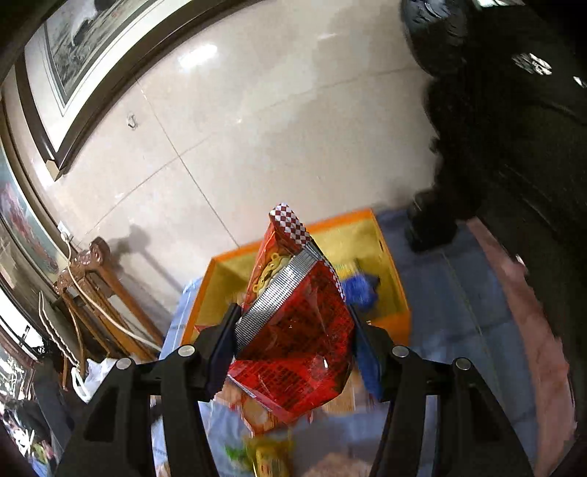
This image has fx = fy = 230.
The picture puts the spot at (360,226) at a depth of 15 in.
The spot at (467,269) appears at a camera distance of 12 in.
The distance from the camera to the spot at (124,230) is 20 in.
